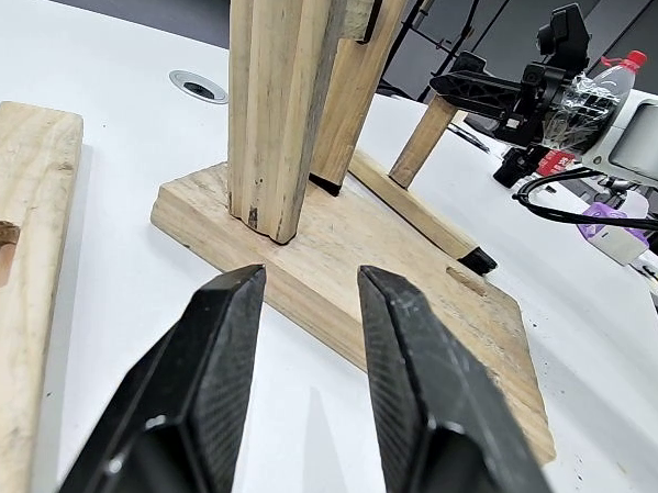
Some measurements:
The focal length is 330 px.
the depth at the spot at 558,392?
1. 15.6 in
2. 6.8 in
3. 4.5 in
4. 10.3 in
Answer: 4.
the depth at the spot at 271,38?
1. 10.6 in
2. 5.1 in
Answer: 2.
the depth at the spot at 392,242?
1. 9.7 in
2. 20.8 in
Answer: 1.
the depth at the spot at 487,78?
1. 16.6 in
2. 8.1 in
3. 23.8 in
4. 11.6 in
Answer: 4.
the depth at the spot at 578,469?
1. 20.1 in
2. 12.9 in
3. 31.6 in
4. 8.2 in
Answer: 4.
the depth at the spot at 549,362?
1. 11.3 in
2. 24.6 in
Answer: 1.
